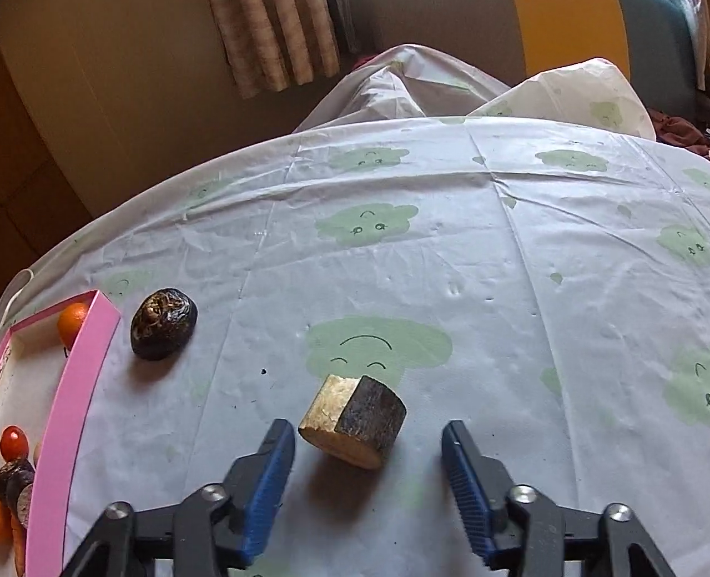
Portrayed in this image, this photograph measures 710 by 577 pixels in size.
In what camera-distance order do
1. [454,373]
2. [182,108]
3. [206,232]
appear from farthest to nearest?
[182,108] → [206,232] → [454,373]

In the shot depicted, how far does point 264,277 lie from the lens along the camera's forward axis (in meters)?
0.210

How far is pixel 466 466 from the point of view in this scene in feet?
0.273

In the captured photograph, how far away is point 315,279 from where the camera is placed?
0.648 ft

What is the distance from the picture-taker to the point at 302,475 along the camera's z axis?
0.399 ft

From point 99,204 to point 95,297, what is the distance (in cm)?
160.2

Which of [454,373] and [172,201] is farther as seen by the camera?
[172,201]

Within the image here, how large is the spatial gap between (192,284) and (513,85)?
0.916 metres

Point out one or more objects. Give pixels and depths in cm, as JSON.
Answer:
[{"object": "cut chunk", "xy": [353, 422], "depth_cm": 10.3}, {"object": "dark round fruit", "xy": [163, 323], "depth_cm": 17.4}]

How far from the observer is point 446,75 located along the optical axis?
0.542 metres

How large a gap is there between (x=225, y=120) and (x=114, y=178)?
64.8cm

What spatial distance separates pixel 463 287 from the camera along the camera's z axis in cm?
17.0

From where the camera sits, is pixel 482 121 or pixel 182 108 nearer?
pixel 482 121

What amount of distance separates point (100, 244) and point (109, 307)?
165 millimetres

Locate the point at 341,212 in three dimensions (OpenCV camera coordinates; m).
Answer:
(-0.010, -0.053, 0.236)

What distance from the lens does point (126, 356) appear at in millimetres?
193

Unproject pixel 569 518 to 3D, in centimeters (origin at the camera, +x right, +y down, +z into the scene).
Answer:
(5.5, 5.6, 5.9)

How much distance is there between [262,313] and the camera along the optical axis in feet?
0.620
